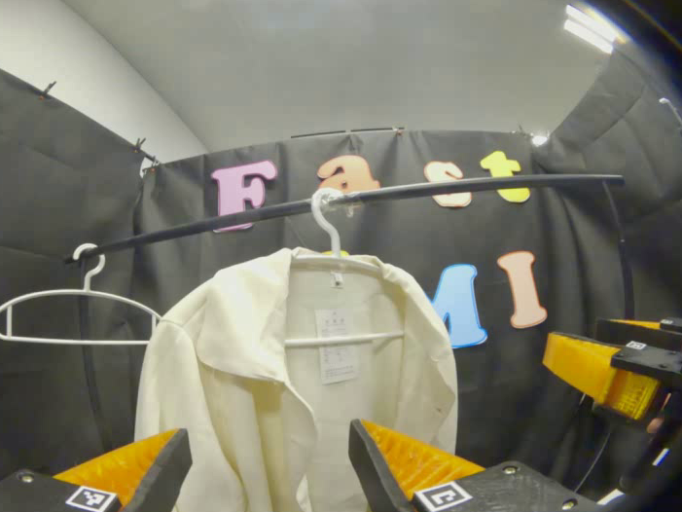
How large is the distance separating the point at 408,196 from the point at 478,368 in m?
0.838

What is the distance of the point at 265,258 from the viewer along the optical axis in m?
0.317

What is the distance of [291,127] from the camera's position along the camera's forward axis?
2.583 metres

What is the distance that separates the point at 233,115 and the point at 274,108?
1.172ft

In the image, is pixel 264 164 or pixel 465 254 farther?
pixel 264 164

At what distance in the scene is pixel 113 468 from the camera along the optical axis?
68 millimetres

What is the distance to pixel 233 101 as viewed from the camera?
215.0 centimetres

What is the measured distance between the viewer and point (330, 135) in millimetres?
1344

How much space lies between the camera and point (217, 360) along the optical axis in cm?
24.0

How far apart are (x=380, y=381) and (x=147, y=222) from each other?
1255 mm

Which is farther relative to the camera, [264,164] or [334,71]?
[334,71]

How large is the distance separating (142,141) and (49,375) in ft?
4.451

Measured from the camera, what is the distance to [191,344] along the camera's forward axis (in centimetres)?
24.4

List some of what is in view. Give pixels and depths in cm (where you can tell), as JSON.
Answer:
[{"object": "black rail", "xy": [384, 194], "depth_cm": 40.4}, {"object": "empty white hanger", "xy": [68, 313]}, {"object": "black upright post", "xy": [89, 357], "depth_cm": 40.6}, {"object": "cream shirt", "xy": [268, 425], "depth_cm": 25.0}]

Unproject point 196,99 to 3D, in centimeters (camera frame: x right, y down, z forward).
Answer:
(-107.3, -147.8, 202.8)

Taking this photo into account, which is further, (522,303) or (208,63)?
(208,63)

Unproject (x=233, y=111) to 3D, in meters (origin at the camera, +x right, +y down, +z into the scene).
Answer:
(-0.822, -1.412, 2.261)

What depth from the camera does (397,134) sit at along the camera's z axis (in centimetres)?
133.1
